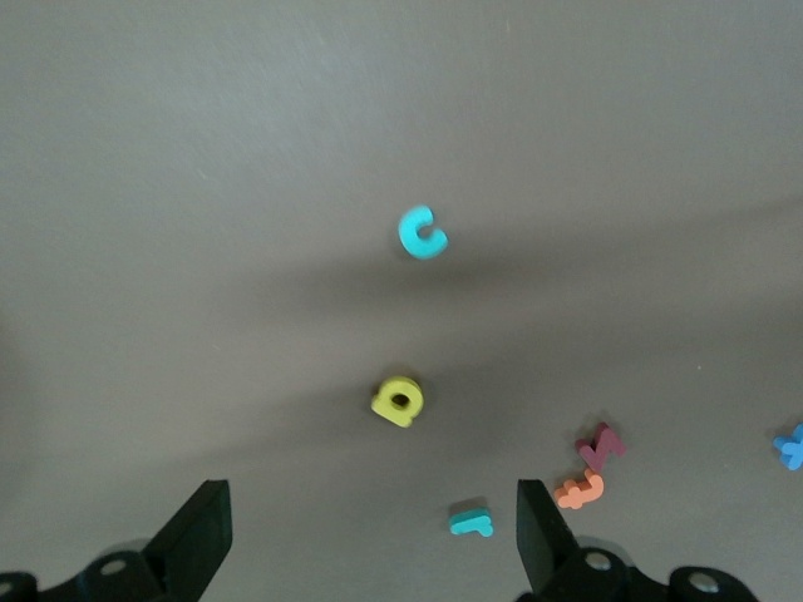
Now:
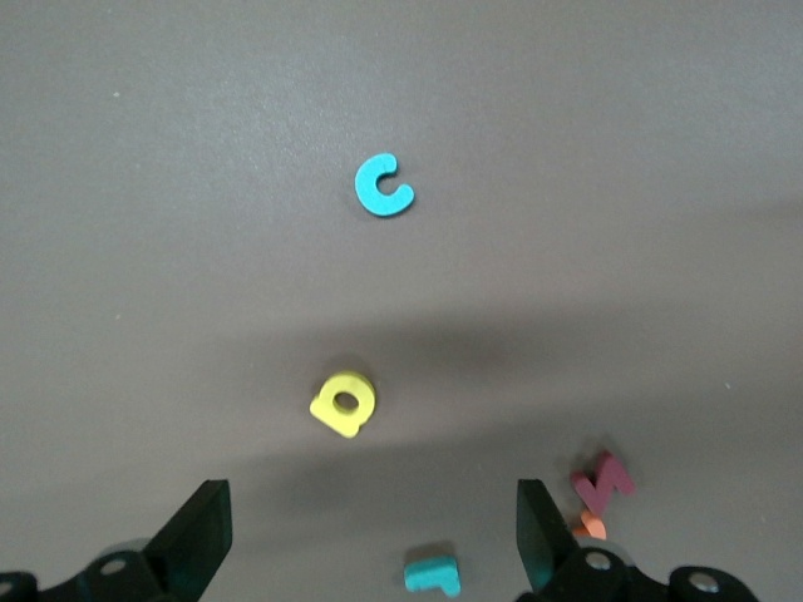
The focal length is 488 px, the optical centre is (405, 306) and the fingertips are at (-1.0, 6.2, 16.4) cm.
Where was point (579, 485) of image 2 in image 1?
[582, 450]
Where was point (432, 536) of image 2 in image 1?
[469, 493]
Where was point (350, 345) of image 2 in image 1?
[399, 356]
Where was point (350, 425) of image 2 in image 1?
[404, 418]
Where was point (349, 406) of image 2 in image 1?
[403, 404]
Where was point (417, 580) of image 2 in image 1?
[459, 526]
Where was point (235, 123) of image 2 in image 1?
[297, 188]
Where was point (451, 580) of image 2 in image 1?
[485, 525]
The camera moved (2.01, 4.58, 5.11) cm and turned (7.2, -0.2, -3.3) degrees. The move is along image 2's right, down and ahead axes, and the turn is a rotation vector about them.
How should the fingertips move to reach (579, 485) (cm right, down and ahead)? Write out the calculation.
Same point in image 1: (582, 450)
Lens distortion: small
With the camera's turn undone = (582, 450) rotated by (-7.2, 0.2, 3.3) degrees = (582, 531)
Shift in y = 531 - 485 = 46 px
Pixels from centre = 531 - 306 = 225 px
Depth = (focal length * move down - pixels from centre * move ahead) / shift = (488 * 4.58 - 225 * 5.11) / 46 = (2235.04 - 1149.75) / 46 = 1085.29 / 46 = 23.6 cm
Right of the camera = (x - centre x) * depth / focal length = (579 - 405) * 23.6 / 488 = 8.4 cm
Down from the camera = (y - centre y) * depth / focal length = (485 - 306) * 23.6 / 488 = 8.7 cm
Offset = (right, down, depth) - fingertips = (8.4, 8.7, 23.6) - (-1.0, 6.2, 16.4) = (9.4, 2.5, 7.2) cm
If I closed now, would that point be between the fingertips? no
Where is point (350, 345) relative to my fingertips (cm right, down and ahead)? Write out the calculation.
Same point in image 1: (399, 356)
Lens distortion: small
With the camera's turn undone = (399, 356) rotated by (-7.2, 0.2, 3.3) degrees = (396, 419)
Shift in y = 419 - 345 = 74 px
Pixels from centre = 419 - 306 = 113 px
Depth = (focal length * move down - pixels from centre * move ahead) / shift = (488 * 4.58 - 113 * 5.11) / 74 = (2235.04 - 577.43) / 74 = 1657.61 / 74 = 22.4 cm
Right of the camera = (x - centre x) * depth / focal length = (350 - 405) * 22.4 / 488 = -2.5 cm
Down from the camera = (y - centre y) * depth / focal length = (345 - 306) * 22.4 / 488 = 1.8 cm
Offset = (right, down, depth) - fingertips = (-2.5, 1.8, 22.4) - (-1.0, 6.2, 16.4) = (-1.5, -4.4, 6.0) cm
If I closed now, would that point be between the fingertips? no
